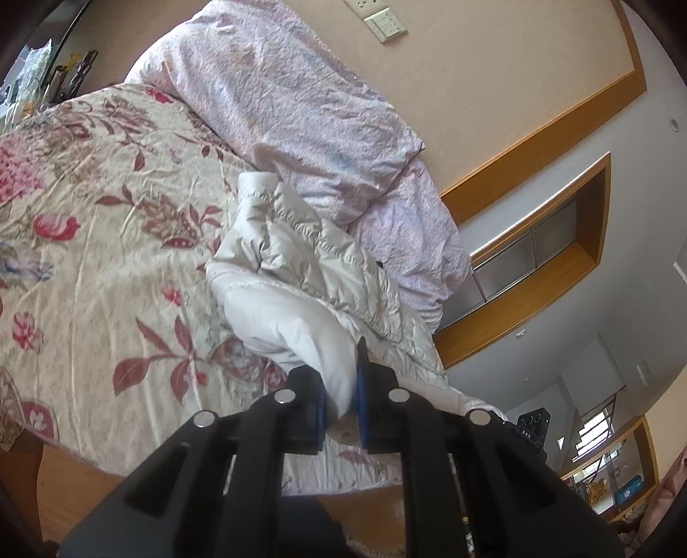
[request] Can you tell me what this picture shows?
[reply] A dark two-fingered gripper reaches toward a shiny white quilted garment lying on a floral-patterned cloth, with pale mottled bedding behind it and a room with wood-framed openings beyond.
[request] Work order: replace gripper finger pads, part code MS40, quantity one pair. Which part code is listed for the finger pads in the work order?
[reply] The part code listed for the finger pads is MS40.
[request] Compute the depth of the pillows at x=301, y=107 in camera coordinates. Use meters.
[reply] 0.46 m
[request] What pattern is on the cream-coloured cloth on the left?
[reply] Reddish flowers and leaves
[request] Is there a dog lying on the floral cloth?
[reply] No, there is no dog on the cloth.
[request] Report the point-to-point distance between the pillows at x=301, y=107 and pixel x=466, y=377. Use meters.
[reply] 2.40 m
